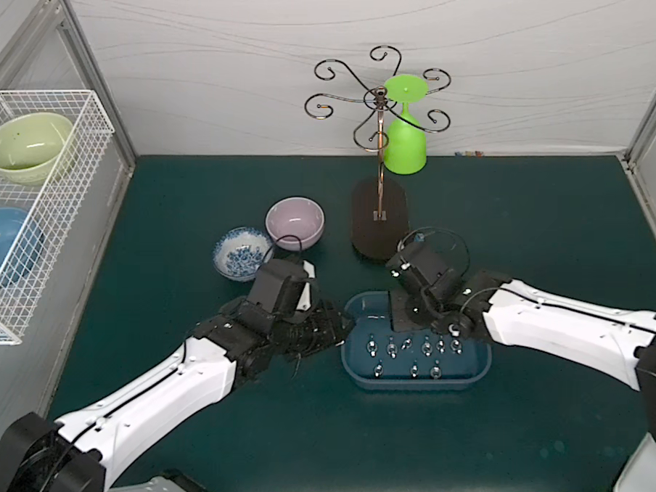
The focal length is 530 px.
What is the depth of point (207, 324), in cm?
62.1
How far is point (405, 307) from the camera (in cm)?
80.1
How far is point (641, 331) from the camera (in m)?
0.496
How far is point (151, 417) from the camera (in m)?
0.488
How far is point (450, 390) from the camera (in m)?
0.885
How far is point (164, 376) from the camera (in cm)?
52.9
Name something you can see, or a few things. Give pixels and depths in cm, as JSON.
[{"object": "copper cup tree stand", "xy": [380, 210], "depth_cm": 109.1}, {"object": "pink ceramic bowl", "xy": [293, 223], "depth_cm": 107.0}, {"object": "green plastic goblet", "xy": [405, 145], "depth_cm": 94.9}]
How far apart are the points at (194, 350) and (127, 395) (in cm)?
8.9
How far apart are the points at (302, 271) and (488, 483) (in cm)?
45.0
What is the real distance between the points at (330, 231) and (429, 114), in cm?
33.8
